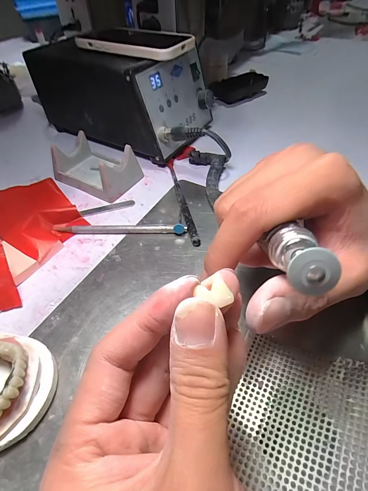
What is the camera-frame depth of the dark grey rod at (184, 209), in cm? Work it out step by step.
Edge pixels: (168, 163), (197, 246)
Real size across the line of sight ≈ 10.2 cm
Size in pixels = √((197 - 168)² + (246 - 163)²) = 88 px
Focal length ≈ 270 px
Distance = focal length × real size / size in pixels = 270 × 10.2 / 88 = 31.3 cm
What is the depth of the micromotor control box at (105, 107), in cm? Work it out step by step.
Edge pixels: (39, 99), (212, 112)
Real size across the line of sight ≈ 25.4 cm
Size in pixels = √((212 - 39)² + (112 - 99)²) = 173 px
Distance = focal length × real size / size in pixels = 270 × 25.4 / 173 = 39.6 cm
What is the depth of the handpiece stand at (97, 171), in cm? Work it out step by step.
Edge pixels: (51, 145), (137, 182)
Real size across the line of sight ≈ 11.7 cm
Size in pixels = √((137 - 51)² + (182 - 145)²) = 94 px
Distance = focal length × real size / size in pixels = 270 × 11.7 / 94 = 33.6 cm
